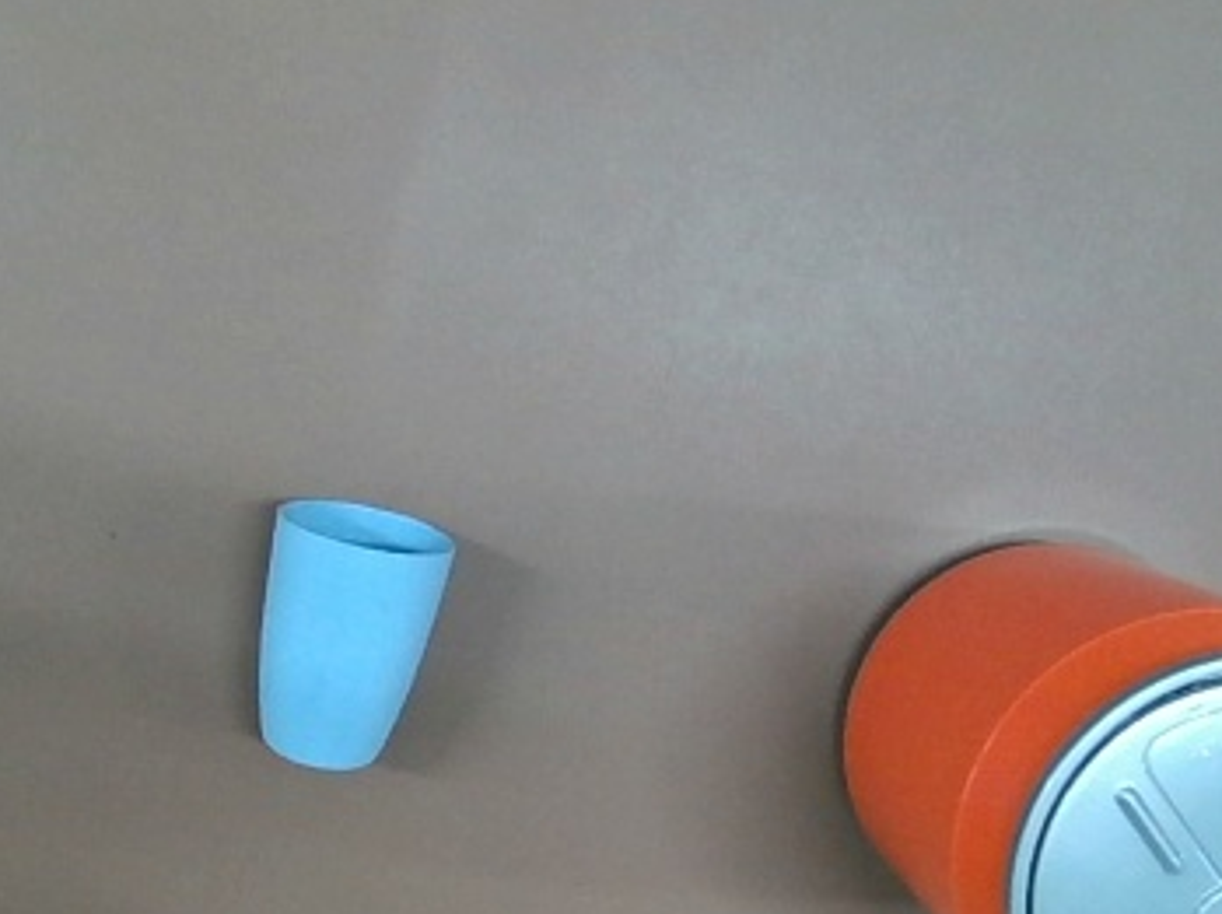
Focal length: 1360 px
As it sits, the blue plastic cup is 0.067 metres tall.
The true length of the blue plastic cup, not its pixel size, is 0.120 metres.
